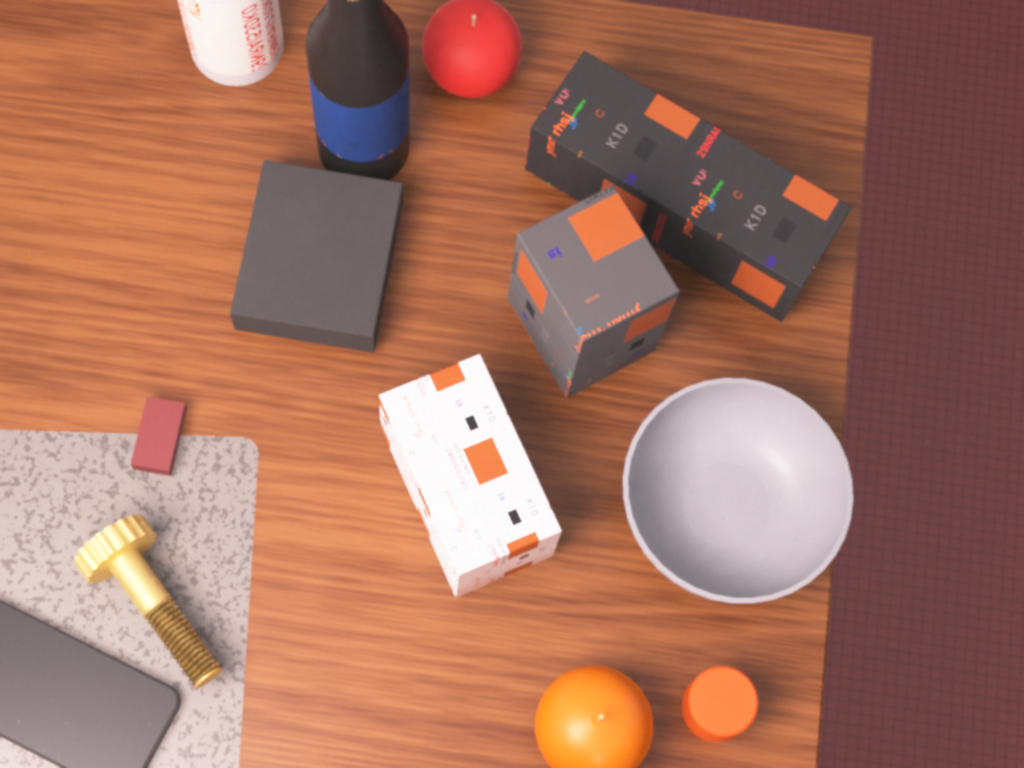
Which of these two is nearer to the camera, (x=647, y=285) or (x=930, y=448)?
(x=647, y=285)

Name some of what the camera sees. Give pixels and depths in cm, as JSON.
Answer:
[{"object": "cylinder", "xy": [720, 704], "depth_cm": 103.1}, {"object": "bowl", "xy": [737, 491], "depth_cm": 110.0}]

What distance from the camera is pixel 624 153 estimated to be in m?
1.10

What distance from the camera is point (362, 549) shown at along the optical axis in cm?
108.0

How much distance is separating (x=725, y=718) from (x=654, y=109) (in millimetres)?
376

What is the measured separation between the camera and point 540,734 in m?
1.01

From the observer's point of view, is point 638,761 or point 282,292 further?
point 282,292

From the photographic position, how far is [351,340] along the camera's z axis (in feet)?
3.61

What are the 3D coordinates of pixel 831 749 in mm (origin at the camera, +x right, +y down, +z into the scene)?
(316, 361, 1751)

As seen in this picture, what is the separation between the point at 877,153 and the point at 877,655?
1.815 ft

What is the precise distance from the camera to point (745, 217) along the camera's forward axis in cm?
108.9

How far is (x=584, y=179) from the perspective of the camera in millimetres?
1121

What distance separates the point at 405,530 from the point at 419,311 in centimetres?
14.3

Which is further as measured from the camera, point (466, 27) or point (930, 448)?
point (930, 448)

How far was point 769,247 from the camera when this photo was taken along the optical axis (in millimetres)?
1084

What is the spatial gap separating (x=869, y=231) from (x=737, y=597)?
0.95 metres

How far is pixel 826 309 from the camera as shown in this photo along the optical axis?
1143 mm

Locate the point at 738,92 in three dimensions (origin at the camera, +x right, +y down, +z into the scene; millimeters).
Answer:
(152, -195, 1187)
